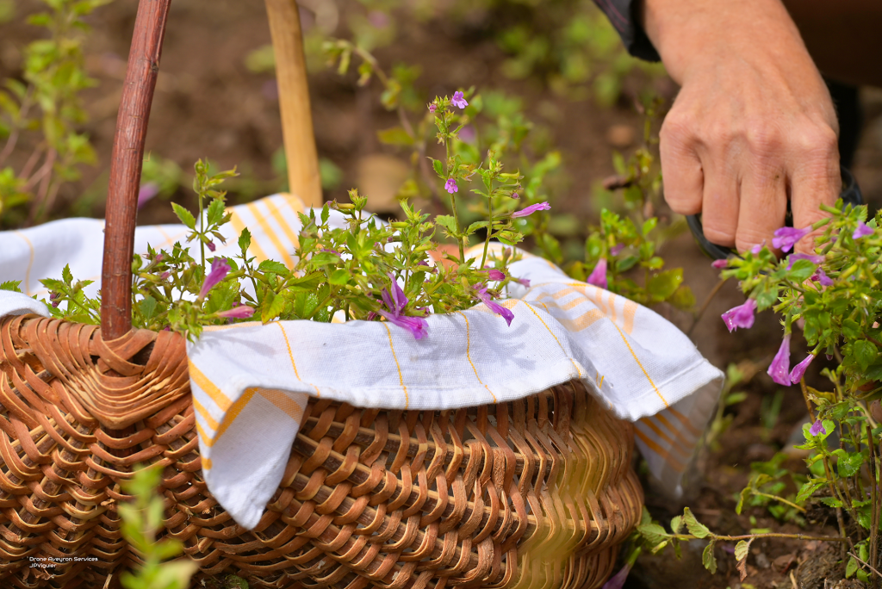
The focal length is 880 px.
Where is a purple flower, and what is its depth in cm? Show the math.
Pixel: (399, 306)
Opposite edges: (384, 288), (420, 338)
Size in pixels = √((420 − 384)² + (338 − 288)²) = 62 px
Real size ≈ 3.2 cm
Distance from the camera = focal length × real size ÷ size in pixels = 880 × 3.2 ÷ 62 = 45.4 cm
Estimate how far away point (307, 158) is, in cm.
67.0
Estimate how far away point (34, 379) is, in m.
0.432
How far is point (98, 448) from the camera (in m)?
0.424
